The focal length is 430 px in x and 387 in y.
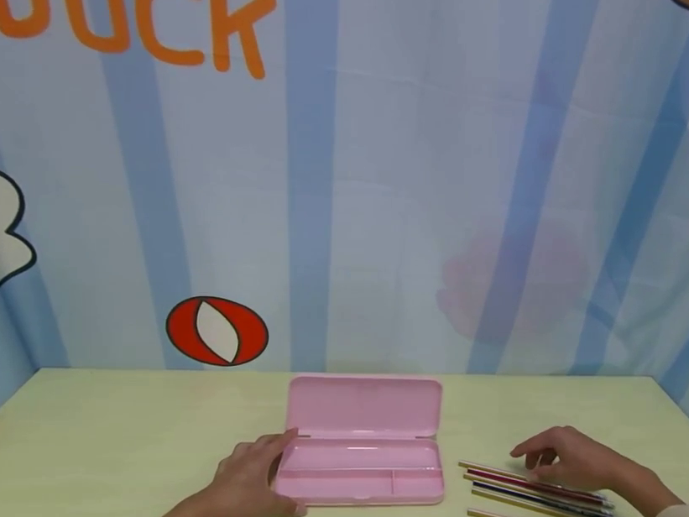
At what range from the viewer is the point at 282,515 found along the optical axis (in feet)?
1.55

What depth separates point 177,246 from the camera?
0.61m

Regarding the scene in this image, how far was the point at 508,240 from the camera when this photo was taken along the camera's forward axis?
1.900ft

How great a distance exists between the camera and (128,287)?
64.5cm

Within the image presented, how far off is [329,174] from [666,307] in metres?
0.58

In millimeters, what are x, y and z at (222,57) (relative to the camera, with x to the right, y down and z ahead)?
(-123, -232, 491)

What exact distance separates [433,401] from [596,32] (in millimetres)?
533

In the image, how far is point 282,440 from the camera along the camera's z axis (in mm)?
550

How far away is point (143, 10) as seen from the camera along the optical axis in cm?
47.6

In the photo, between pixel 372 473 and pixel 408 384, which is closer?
pixel 372 473

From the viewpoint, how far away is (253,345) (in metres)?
0.68

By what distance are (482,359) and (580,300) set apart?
0.19 metres

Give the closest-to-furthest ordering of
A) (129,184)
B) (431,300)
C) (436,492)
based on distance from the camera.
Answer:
(436,492) → (129,184) → (431,300)

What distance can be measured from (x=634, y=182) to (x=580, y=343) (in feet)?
1.00

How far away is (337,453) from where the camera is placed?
1.787 feet

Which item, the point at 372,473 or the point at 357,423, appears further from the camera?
the point at 357,423

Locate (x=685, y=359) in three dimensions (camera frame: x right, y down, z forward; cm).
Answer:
(55.0, 18.1, 61.8)

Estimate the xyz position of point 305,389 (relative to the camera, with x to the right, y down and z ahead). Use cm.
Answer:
(-4.8, 18.7, 57.2)

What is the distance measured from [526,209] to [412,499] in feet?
1.39

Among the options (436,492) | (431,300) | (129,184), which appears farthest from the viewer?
(431,300)

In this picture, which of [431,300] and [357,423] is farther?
[431,300]

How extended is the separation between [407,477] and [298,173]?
0.43 metres

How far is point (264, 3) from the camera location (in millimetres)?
470
